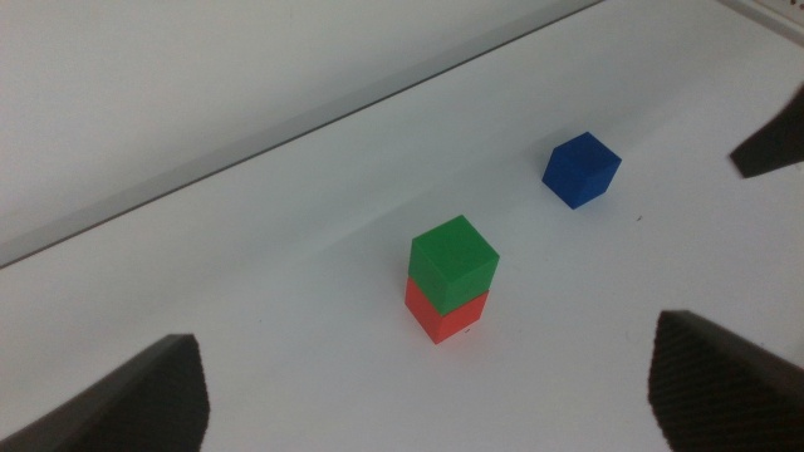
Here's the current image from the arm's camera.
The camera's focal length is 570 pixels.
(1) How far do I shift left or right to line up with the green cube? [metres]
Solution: 0.036 to the right
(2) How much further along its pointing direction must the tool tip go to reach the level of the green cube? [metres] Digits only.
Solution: 0.291
